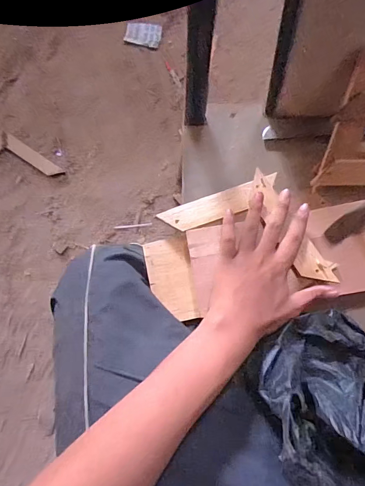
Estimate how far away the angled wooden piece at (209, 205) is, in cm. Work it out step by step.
Endpoints: (156, 217), (276, 175)
Physical size ≈ 16.6 cm
Apparent size = √((276 - 156)² + (217 - 175)²) = 127 px
Focal length ≈ 350 px
Distance from the camera = focal length × physical size / apparent size = 350 × 16.6 / 127 = 45.7 cm
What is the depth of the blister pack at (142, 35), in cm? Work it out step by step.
Endpoints: (123, 36), (161, 36)
Physical size ≈ 10.7 cm
Apparent size = 161 - 123 = 38 px
Distance from the camera = focal length × physical size / apparent size = 350 × 10.7 / 38 = 98.6 cm
